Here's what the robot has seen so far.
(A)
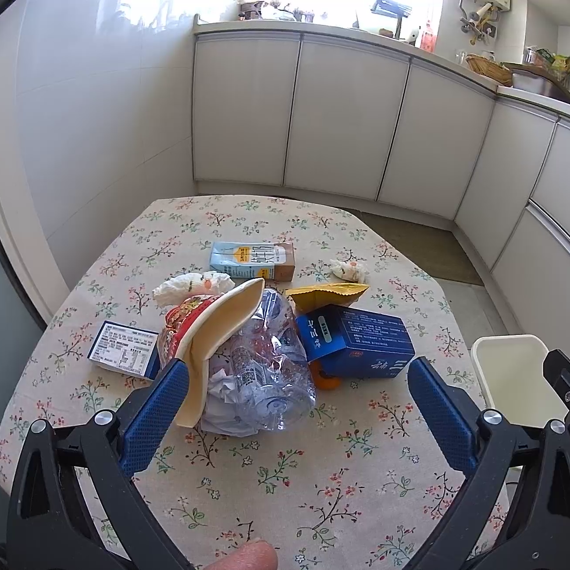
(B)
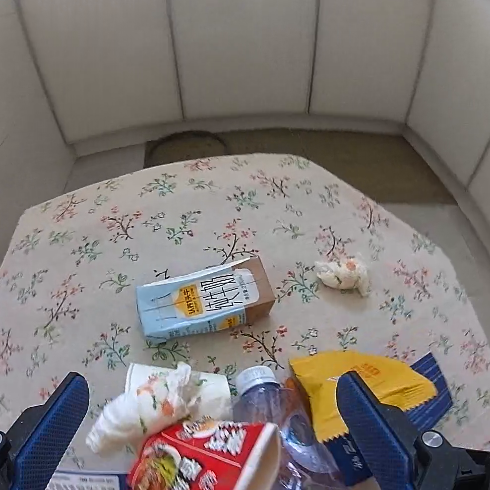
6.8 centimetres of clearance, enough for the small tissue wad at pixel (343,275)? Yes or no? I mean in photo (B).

yes

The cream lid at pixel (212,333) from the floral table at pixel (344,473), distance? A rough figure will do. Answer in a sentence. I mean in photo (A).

The estimated distance from the floral table at pixel (344,473) to the cream lid at pixel (212,333) is 18 centimetres.

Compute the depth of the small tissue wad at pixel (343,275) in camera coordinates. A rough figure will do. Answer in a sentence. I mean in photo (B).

The small tissue wad at pixel (343,275) has a depth from the camera of 29 centimetres.

